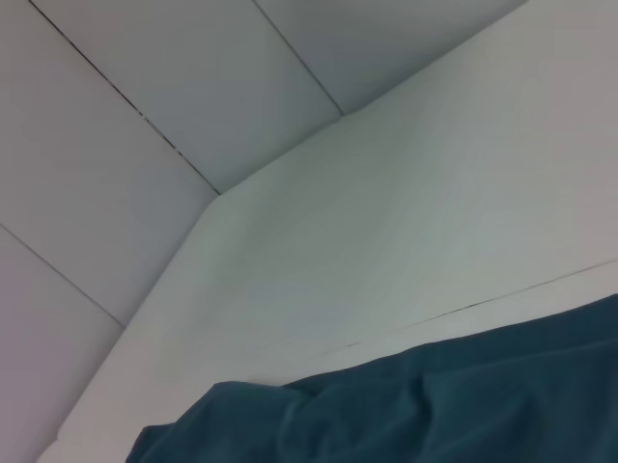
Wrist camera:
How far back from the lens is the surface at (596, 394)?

About 30.5 centimetres.

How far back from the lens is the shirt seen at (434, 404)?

About 38.7 centimetres.

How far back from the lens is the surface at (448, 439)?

About 35.7 centimetres.

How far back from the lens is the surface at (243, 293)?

About 76.0 centimetres.

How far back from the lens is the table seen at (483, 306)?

About 42.4 centimetres.

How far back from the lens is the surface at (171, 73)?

About 107.1 centimetres.

